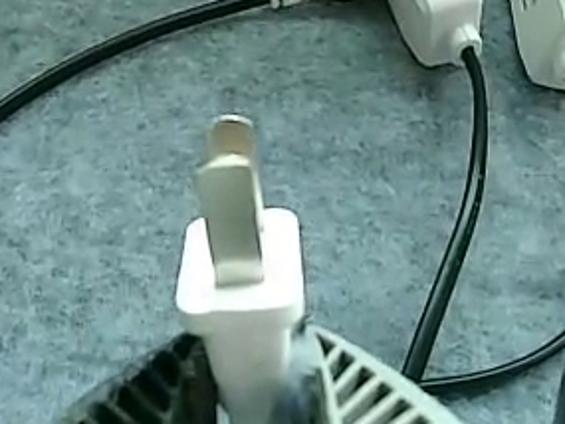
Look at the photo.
What is the Euclidean distance between the spot at (330,248) and the spot at (437,211), in metres?
=> 0.033 metres
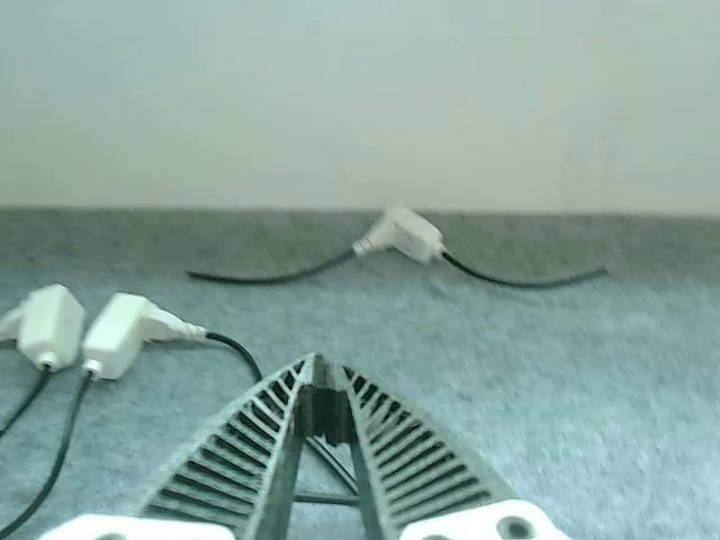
What is the Euclidean distance between the spot at (324,27) and the spot at (693,447), in metres?
=> 0.341 metres
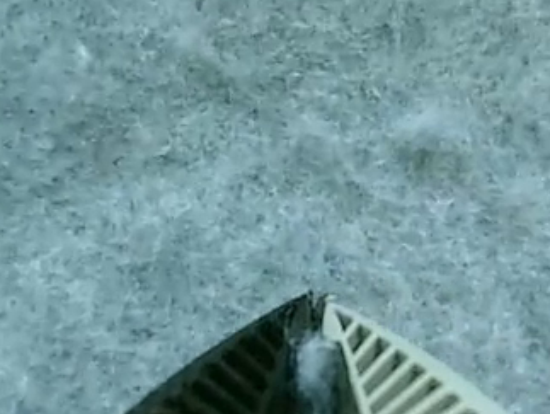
What is the Euclidean distance between the spot at (65,164) and the spot at (96,147), in metres?
=> 0.006 metres
